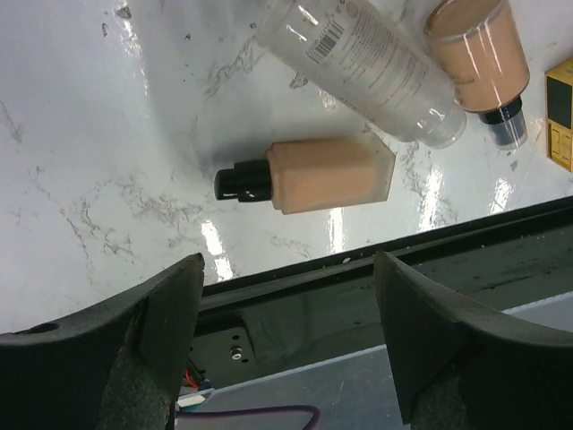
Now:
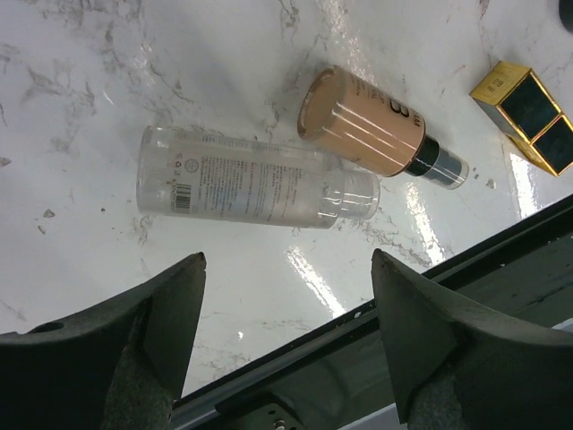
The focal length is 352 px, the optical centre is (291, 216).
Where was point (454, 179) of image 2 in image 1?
[512, 141]
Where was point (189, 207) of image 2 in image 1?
[326, 55]
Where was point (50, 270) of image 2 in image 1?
[87, 87]
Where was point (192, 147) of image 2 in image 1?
out of view
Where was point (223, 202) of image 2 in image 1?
[360, 64]
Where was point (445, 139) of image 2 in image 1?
hidden
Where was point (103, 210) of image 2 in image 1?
[188, 37]
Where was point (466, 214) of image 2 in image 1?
[483, 187]
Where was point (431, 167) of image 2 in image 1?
[510, 118]
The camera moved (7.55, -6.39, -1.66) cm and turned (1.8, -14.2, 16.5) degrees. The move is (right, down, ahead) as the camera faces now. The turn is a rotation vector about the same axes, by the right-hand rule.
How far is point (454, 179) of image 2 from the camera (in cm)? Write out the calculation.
Same point in image 1: (512, 141)
Lens distortion: small
Without the rotation = (512, 141) rotated by (-1.8, 14.2, -16.5) degrees = (616, 52)
Parallax in x = 616 − 454 = 162 px
Pixels from centre = 616 − 291 = 325 px
Depth = (focal length × move right − pixels from centre × move ahead) ÷ parallax = (352 × 7.55 − 325 × (-1.66)) ÷ 162 = (2657.6 − (-539.5)) ÷ 162 = 3197.1 ÷ 162 = 19.7 cm
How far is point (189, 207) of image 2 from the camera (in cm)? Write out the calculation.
Same point in image 1: (326, 55)
Lens distortion: small
Without the rotation = (326, 55) rotated by (-1.8, 14.2, -16.5) degrees = (367, 46)
Parallax in x = 367 − 189 = 178 px
Pixels from centre = 367 − 291 = 76 px
Depth = (focal length × move right − pixels from centre × move ahead) ÷ parallax = (352 × 7.55 − 76 × (-1.66)) ÷ 178 = (2657.6 − (-126.16)) ÷ 178 = 2783.76 ÷ 178 = 15.6 cm
